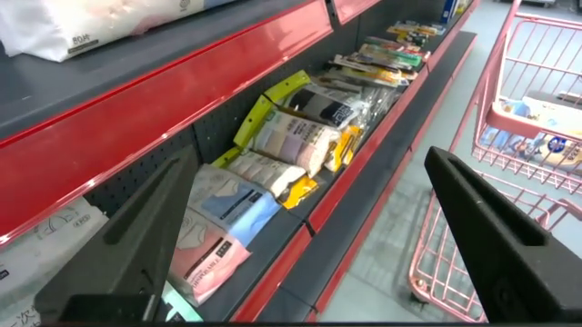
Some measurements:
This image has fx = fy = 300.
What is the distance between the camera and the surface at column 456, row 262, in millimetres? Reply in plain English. Looking through the camera, the surface at column 456, row 262 is about 1072 millimetres away.
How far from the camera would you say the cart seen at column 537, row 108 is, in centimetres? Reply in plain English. The z-distance from the camera to the cart seen at column 537, row 108 is 56.3 centimetres.
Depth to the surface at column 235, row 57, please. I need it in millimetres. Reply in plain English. From the viewpoint of this photo, the surface at column 235, row 57 is 236 millimetres away.
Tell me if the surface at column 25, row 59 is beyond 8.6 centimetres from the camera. yes
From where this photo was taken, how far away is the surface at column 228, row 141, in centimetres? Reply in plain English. Along the camera's viewing axis, the surface at column 228, row 141 is 78.9 centimetres out.
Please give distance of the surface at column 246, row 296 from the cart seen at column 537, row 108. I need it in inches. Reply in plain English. Taking depth into account, the surface at column 246, row 296 and the cart seen at column 537, row 108 are 25.1 inches apart.
